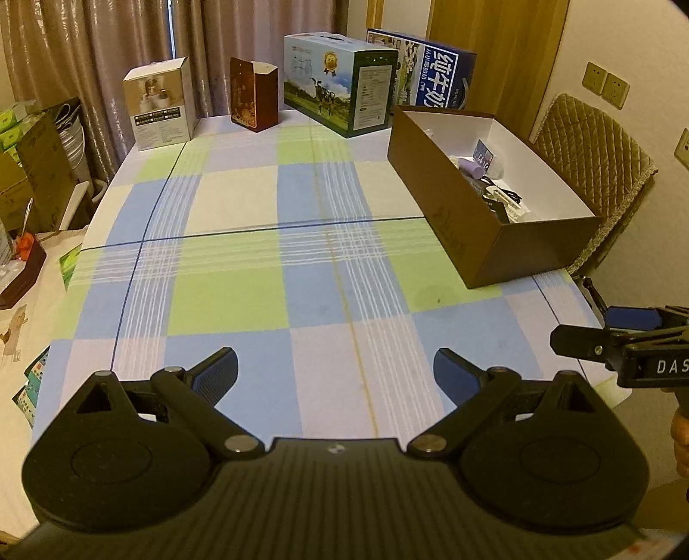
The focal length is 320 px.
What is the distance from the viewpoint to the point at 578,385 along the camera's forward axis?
2.83 inches

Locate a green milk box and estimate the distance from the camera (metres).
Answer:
[339,86], 0.589 metres

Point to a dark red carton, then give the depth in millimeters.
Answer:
(252, 92), 586 millimeters

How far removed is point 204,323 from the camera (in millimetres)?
354

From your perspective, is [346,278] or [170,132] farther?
[170,132]

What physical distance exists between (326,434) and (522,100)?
1.124 metres

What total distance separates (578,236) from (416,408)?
353 millimetres

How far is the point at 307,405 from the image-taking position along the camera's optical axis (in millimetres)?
301

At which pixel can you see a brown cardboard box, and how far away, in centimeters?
(456, 224), 41.9 centimeters

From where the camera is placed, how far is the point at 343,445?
0.200ft

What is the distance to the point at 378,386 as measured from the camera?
12.57 inches

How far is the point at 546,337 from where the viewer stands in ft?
1.201

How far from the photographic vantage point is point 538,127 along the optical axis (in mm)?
895

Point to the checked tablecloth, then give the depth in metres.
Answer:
(258, 258), 0.428 metres

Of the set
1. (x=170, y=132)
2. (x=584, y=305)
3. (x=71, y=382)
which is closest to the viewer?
(x=71, y=382)

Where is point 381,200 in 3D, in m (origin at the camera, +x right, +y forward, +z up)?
(0.075, 0.526, 0.129)

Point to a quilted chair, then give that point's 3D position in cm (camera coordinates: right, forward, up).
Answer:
(594, 150), at (74.0, 65.5, 36.5)

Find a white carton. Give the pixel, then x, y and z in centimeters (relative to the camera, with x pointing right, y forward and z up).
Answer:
(159, 103), at (-37.3, 53.0, 36.6)

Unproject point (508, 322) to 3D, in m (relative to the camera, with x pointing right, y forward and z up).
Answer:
(0.225, 0.380, -0.059)

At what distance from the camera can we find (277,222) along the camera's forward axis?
475 millimetres

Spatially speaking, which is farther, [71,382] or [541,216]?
[541,216]

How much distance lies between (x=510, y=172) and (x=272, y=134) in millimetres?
519

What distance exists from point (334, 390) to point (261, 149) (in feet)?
1.649
